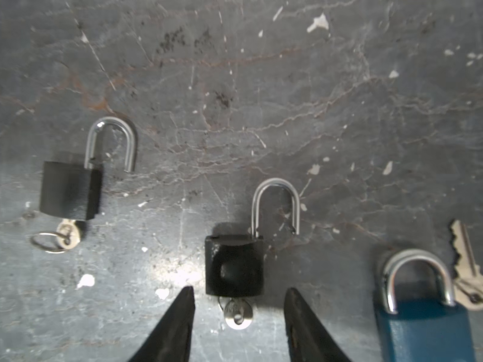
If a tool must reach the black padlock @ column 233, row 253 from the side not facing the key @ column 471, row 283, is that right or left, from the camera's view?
left
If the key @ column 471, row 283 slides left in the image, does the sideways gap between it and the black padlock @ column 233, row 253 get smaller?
yes
